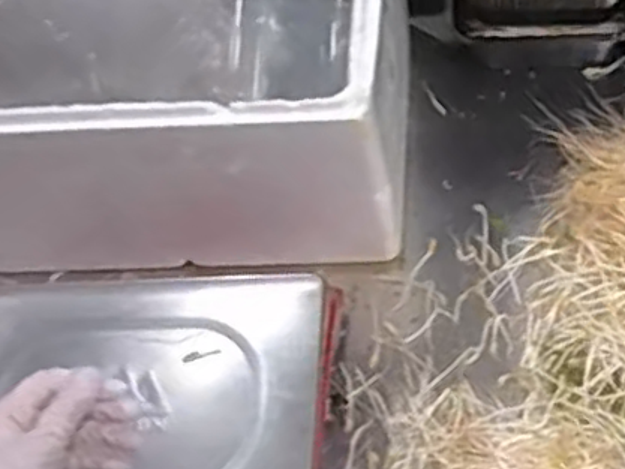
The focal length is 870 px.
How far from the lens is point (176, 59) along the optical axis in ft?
2.60

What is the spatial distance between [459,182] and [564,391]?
10.04 inches

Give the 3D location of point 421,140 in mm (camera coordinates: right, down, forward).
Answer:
(115, -98, 902)

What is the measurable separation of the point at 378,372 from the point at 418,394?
42 mm

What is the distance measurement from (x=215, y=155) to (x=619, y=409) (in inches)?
15.28

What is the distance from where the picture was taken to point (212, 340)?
676 millimetres

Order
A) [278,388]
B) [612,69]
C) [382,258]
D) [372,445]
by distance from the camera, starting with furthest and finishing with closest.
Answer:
[612,69] → [382,258] → [372,445] → [278,388]

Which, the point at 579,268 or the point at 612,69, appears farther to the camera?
the point at 612,69

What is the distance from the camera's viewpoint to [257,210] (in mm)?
766

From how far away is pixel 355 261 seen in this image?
0.81 metres

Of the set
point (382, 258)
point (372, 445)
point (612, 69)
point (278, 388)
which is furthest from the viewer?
point (612, 69)

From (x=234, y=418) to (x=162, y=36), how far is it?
34.1 centimetres

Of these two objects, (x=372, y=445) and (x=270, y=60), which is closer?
(x=372, y=445)

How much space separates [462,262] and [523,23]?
25.8 cm

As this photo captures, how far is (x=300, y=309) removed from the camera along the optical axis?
0.68 metres

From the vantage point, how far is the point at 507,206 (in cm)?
82.1

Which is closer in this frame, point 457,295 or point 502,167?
point 457,295

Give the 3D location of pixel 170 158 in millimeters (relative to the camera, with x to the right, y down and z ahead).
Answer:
(-107, -58, 696)

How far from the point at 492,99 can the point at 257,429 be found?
0.45 metres

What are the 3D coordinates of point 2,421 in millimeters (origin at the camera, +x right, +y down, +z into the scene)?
(-180, 111, 537)

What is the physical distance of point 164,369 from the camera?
679 mm

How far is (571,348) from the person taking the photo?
72.0 cm

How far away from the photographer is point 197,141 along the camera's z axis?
676 mm
